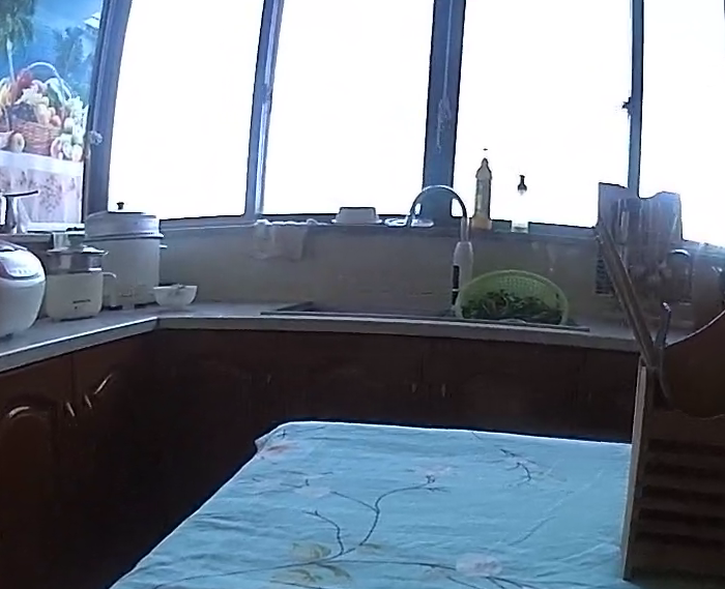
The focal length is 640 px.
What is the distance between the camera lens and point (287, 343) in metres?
1.611

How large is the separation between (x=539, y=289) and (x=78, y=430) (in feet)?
4.172

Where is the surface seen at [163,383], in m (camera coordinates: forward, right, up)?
(1.686, -0.535, -0.216)

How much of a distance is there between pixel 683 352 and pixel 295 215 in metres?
2.167

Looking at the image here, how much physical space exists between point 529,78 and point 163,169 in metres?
1.475

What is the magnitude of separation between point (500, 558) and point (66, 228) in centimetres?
231.5

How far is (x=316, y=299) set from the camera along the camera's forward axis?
92.62 inches

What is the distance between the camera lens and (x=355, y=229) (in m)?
2.314

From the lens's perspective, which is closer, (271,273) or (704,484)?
(704,484)

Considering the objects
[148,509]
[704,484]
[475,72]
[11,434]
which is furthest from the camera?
[475,72]

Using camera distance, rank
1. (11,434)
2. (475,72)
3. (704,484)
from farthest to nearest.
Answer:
(475,72)
(11,434)
(704,484)

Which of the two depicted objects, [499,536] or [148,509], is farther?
[148,509]

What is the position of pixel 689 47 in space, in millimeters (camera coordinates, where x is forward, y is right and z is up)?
(2132, 1157, 1009)

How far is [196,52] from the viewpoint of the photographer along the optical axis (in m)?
2.576

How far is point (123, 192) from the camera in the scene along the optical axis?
2663 mm

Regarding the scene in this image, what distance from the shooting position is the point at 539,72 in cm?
226.9

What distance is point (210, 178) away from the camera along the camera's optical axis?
258.7cm

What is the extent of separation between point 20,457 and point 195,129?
171.6 cm

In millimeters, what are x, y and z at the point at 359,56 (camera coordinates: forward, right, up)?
(2468, -33, 949)

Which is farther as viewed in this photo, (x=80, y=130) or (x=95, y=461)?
(x=80, y=130)

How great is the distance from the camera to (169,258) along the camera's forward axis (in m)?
2.447

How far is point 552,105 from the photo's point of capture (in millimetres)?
2251

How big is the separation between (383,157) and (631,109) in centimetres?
92.2
